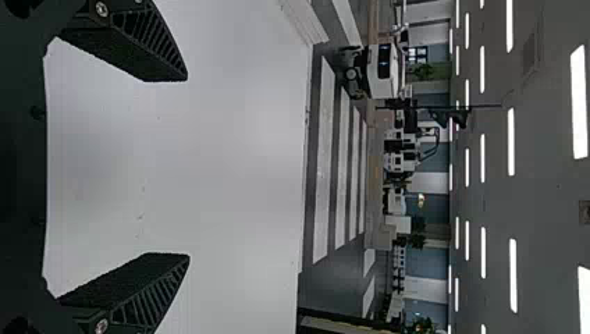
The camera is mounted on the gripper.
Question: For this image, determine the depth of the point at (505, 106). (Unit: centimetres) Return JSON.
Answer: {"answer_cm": 591.7}

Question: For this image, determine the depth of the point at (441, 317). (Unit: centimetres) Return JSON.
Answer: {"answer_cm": 1292.1}

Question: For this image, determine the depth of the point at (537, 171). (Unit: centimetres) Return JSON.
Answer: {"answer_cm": 441.2}

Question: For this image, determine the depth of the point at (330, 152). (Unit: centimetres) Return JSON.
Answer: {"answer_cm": 368.5}

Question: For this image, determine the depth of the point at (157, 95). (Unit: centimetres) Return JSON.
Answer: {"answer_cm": 27.4}

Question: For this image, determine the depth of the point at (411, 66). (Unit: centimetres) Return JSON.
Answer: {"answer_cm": 1392.0}

